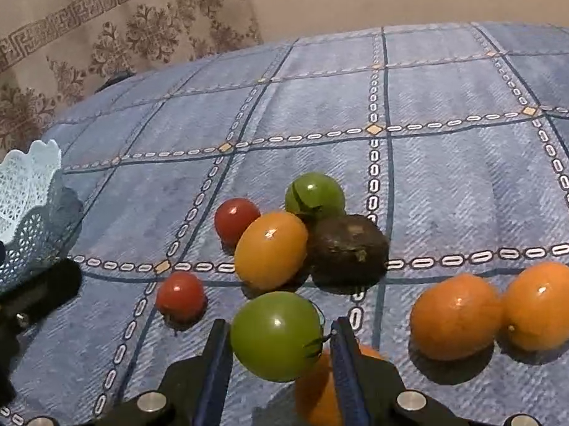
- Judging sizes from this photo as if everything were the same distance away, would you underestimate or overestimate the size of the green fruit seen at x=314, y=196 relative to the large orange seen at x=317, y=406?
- Underestimate.
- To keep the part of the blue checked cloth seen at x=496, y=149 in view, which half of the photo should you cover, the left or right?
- Left.
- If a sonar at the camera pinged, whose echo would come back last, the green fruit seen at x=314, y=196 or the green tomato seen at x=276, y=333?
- The green fruit.
